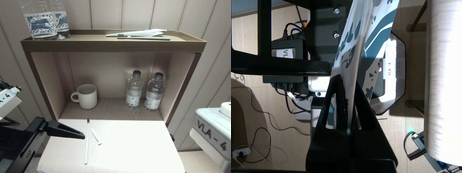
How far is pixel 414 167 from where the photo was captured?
1.052m

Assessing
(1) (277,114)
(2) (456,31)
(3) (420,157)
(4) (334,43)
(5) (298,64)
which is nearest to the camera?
(5) (298,64)

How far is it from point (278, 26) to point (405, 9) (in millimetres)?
933

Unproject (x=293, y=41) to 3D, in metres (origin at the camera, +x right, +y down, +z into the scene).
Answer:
(-0.143, -0.123, 0.427)

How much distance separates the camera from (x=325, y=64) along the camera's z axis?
161mm

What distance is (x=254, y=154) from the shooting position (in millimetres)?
1324

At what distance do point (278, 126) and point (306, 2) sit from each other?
4.127 ft

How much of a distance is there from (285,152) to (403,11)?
1.323 meters

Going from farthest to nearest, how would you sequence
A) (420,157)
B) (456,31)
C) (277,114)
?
1. (277,114)
2. (420,157)
3. (456,31)

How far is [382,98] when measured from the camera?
83.7cm

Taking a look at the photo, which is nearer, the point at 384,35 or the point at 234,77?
the point at 384,35

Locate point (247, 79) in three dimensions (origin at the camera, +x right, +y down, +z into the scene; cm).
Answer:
(-84.7, -6.6, 131.6)

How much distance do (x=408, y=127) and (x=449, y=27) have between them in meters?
0.858

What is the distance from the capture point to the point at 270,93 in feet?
4.151

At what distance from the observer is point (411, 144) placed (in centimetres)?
105.1

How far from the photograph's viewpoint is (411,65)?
1.046 meters

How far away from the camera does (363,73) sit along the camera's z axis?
0.139 meters

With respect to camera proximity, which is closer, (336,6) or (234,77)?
(336,6)

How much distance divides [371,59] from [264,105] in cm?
135.7

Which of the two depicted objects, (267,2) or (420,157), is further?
(420,157)

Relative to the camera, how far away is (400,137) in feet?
3.496

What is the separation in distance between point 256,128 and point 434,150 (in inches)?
54.37

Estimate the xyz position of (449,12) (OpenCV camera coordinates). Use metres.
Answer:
(0.180, -0.131, 0.302)
